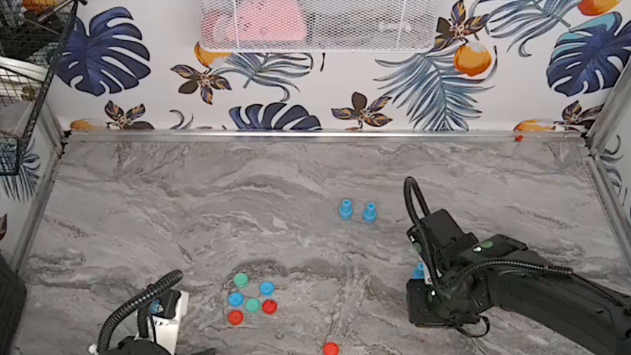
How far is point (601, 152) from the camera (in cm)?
126.6
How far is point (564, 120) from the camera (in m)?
1.27
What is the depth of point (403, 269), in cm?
103.5
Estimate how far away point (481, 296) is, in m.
0.65
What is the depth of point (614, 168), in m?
1.22
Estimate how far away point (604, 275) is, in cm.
102.4
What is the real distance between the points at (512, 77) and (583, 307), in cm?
73.4
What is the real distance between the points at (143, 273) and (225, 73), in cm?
43.6
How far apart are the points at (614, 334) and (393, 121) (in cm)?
82.2
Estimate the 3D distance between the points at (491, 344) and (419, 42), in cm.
51.5
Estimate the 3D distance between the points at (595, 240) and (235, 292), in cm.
68.6
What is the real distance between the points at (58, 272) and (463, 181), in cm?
80.8
